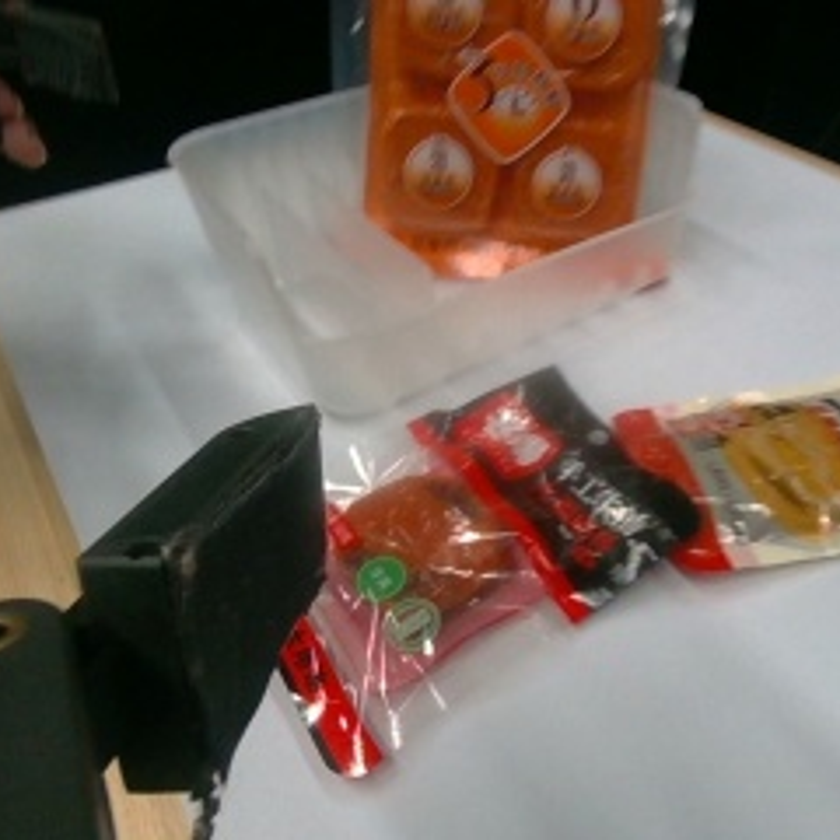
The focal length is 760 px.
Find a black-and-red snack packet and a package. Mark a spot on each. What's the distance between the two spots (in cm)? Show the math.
Black-and-red snack packet: at (607, 516), depth ≈ 27.9 cm
Package: at (432, 579), depth ≈ 25.7 cm
Difference in the image plane ≈ 6.4 cm
Depth difference = 27.9 − 25.7 = 2.2 cm
Distance = √(difference in the image plane² + depth difference²) = √(6.4² + 2.2²) = 6.8 cm
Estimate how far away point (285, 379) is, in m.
0.36
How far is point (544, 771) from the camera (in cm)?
23.0
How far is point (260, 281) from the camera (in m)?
0.31
